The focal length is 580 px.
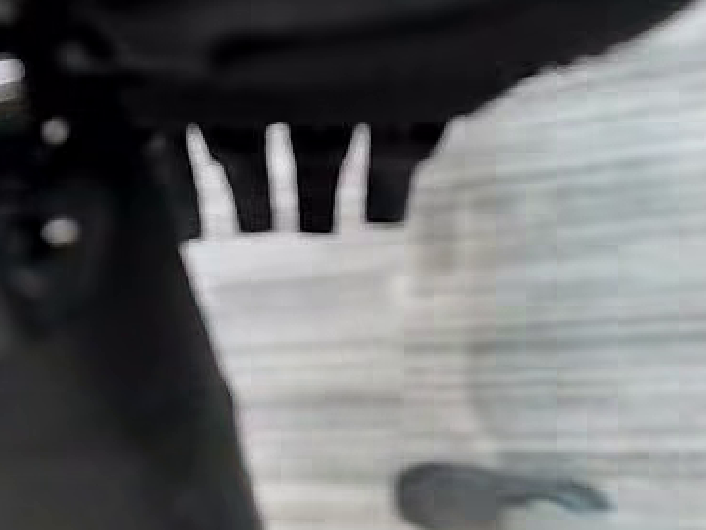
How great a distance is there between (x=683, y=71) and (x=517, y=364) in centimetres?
30.1

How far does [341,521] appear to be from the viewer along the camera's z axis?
602 mm

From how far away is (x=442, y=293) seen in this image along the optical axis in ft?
1.890

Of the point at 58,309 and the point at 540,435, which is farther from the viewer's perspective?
the point at 540,435

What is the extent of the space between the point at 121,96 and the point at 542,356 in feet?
1.789

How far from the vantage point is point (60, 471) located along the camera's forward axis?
0.064m

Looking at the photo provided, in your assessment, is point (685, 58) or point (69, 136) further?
point (685, 58)

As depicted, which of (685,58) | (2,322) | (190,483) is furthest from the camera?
(685,58)

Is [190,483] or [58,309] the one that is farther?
[190,483]

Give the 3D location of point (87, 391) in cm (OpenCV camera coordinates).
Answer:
(-2.8, 1.3, 6.0)

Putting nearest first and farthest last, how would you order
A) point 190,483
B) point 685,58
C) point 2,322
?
point 2,322
point 190,483
point 685,58

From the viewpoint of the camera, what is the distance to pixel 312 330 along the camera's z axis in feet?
1.998

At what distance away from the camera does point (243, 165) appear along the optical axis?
12.8 cm

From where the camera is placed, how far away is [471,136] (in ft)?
1.857

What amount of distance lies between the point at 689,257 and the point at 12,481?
573 mm

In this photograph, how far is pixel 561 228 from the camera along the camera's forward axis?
551mm

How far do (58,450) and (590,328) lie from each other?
0.545m

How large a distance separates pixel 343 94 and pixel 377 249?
1.744ft

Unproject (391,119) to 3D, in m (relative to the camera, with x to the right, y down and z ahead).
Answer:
(0.004, -0.017, 0.067)

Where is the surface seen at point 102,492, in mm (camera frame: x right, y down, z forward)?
(-30, 27, 68)

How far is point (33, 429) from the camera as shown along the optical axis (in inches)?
2.36

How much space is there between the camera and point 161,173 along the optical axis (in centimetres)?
6.8
